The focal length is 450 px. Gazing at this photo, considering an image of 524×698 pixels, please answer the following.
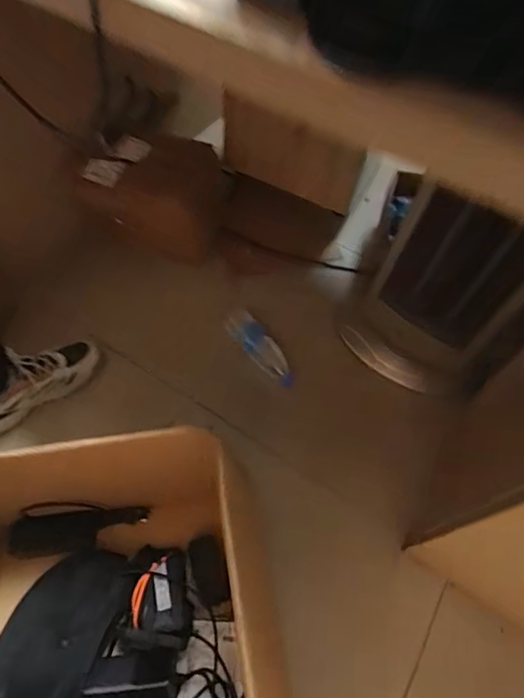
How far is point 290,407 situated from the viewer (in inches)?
39.63

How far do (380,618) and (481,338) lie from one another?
59.5 centimetres

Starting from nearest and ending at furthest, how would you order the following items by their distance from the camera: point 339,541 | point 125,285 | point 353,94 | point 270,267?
point 353,94 < point 339,541 < point 125,285 < point 270,267

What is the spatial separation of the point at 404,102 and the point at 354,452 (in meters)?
0.78

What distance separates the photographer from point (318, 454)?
975mm

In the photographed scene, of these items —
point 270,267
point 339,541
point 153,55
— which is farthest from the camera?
point 270,267

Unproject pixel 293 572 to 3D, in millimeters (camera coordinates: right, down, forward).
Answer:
(67, 474, 958)

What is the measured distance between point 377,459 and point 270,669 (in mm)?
468

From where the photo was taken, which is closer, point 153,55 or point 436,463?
point 153,55

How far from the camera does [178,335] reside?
3.449 ft

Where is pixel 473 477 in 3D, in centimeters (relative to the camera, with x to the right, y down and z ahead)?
(42.0, 25.5, 89.6)

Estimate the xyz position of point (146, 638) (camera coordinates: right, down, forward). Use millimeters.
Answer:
(-180, 451, 703)

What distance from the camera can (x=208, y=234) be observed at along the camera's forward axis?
3.624 feet

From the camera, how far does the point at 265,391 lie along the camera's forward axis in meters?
1.02

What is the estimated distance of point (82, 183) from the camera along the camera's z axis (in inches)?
38.95

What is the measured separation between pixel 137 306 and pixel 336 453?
0.56 meters

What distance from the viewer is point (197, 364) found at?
1.04 m

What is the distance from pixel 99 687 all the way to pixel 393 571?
57.0 cm

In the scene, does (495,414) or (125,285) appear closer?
(495,414)

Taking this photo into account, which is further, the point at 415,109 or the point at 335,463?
the point at 335,463

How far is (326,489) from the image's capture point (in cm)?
96.7

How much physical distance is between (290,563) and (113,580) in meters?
0.37

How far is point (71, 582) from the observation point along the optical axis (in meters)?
0.76
